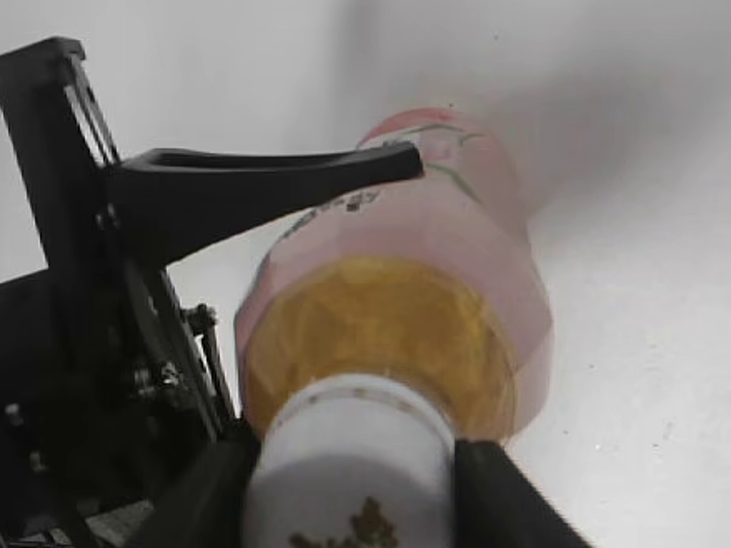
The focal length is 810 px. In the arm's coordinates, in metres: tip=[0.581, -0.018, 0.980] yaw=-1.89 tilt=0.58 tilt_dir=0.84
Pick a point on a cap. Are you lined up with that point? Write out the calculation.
Cap: at (350, 502)
Where the gripper would land: (352, 504)
Gap right in the image ≈ 0.006 m
Gap up in the image ≈ 0.005 m
Image right, in the arm's axes = (cos(yaw), sin(yaw)) = (cos(-1.89), sin(-1.89)) = (-0.314, -0.949)
Image up, in the arm's axes = (-sin(yaw), cos(yaw)) = (0.949, -0.314)
Move = gap right × image right + gap up × image up = 0.006 × (-0.314, -0.949) + 0.005 × (0.949, -0.314) = (0.003, -0.007) m
Goal = tip + move = (0.581, -0.018) + (0.003, -0.007) = (0.584, -0.025) m
Length of the move = √(0.003² + (-0.007)²) = 0.008 m
Lined up (within 0.02 m)? 0.008 < 0.02, so yes
